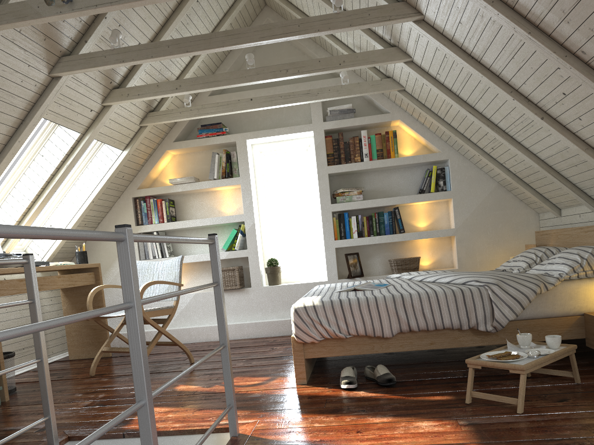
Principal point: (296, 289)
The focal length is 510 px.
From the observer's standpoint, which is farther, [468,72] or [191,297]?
[191,297]

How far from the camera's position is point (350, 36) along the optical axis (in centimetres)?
368

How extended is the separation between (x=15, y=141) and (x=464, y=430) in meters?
2.92

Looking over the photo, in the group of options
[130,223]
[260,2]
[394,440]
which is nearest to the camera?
[394,440]

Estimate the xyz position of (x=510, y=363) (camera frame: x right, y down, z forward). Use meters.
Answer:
(0.86, 0.30, 2.06)

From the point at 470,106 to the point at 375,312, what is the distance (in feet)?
5.21

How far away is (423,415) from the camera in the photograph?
2.09 meters

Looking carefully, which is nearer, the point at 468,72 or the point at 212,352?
the point at 212,352

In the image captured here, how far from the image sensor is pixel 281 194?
4.91 metres

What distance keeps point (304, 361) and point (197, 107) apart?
2374 mm

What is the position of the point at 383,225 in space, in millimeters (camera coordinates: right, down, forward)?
(761, -562, 4504)

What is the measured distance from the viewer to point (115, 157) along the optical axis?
420cm

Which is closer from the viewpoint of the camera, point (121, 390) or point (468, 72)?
point (468, 72)

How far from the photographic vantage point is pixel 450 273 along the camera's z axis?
10.1ft

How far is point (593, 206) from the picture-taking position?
3219 millimetres

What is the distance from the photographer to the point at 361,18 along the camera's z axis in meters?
2.68

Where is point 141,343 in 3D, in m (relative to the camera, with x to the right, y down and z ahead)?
(-0.39, 0.14, 1.28)

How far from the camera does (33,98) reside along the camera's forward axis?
2959 mm

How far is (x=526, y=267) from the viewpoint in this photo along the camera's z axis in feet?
10.8

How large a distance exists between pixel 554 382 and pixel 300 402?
1.19m

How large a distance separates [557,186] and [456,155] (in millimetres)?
1064

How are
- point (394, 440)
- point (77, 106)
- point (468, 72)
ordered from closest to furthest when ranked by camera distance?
point (394, 440)
point (468, 72)
point (77, 106)

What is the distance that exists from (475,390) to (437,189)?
252cm
